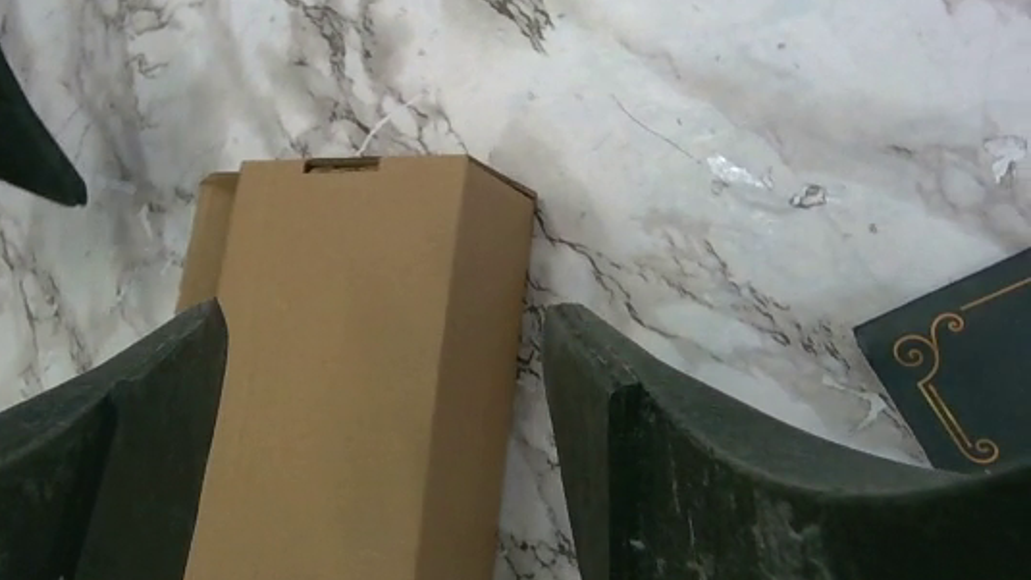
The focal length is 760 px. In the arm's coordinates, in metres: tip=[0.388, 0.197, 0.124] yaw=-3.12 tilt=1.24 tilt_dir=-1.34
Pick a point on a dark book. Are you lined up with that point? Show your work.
Dark book: at (951, 353)
Spot straight below the gripper: (570, 366)
Error right in the picture: about 0.099 m
Error up in the picture: about -0.006 m
Picture right, in the arm's axes = (cos(yaw), sin(yaw)) = (cos(-3.12), sin(-3.12)) = (-1.000, -0.022)
Picture up, in the arm's axes = (-sin(yaw), cos(yaw)) = (0.022, -1.000)
Move = error right * picture right + error up * picture up = 0.099 * (-1.000, -0.022) + (-0.006) * (0.022, -1.000) = (-0.099, 0.004) m
Target = tip + move = (0.388, 0.197) + (-0.099, 0.004) = (0.289, 0.201) m
Length of the move = sqrt((-0.099)^2 + 0.004^2) = 0.099 m
Lined up (within 0.02 m)? 0.099 >= 0.02, so no
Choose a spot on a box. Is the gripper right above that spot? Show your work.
Box: at (365, 278)
Spot straight below the gripper: (570, 366)
Error right in the picture: about -0.043 m
Error up in the picture: about 0.023 m
Picture right, in the arm's axes = (cos(yaw), sin(yaw)) = (cos(-3.12), sin(-3.12)) = (-1.000, -0.022)
Picture up, in the arm's axes = (-sin(yaw), cos(yaw)) = (0.022, -1.000)
Move = error right * picture right + error up * picture up = -0.043 * (-1.000, -0.022) + 0.023 * (0.022, -1.000) = (0.044, -0.022) m
Target = tip + move = (0.388, 0.197) + (0.044, -0.022) = (0.432, 0.175) m
Length of the move = sqrt(0.044^2 + (-0.022)^2) = 0.049 m
Lined up (within 0.02 m)? 0.049 >= 0.02, so no
